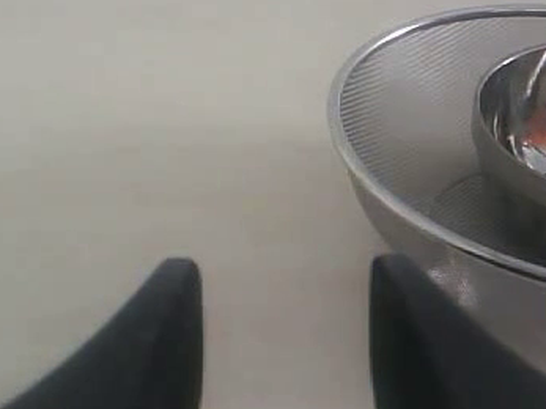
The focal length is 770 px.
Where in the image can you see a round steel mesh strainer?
(419,153)

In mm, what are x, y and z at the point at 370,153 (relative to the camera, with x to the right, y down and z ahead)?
(32, -17, 255)

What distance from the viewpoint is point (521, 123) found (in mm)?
272

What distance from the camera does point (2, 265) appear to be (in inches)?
13.90

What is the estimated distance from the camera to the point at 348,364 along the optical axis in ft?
1.01

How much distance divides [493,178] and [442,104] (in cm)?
4.1

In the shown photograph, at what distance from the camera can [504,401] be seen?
73 mm

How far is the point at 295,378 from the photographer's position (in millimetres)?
302

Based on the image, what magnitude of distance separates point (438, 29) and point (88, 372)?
23.1cm

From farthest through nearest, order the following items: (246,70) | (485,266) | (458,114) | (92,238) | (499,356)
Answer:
(246,70)
(92,238)
(458,114)
(485,266)
(499,356)

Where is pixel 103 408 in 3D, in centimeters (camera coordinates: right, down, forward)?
(-1.6, 1.9, 7.8)

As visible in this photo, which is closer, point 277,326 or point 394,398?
point 394,398

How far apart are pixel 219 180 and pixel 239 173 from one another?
0.039 ft

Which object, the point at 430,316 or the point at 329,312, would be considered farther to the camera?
the point at 329,312

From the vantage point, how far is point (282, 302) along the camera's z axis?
1.090 ft

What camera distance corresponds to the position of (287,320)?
12.80 inches

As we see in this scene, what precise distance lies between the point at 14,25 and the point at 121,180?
20.5 centimetres

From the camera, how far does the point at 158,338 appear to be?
0.10 m
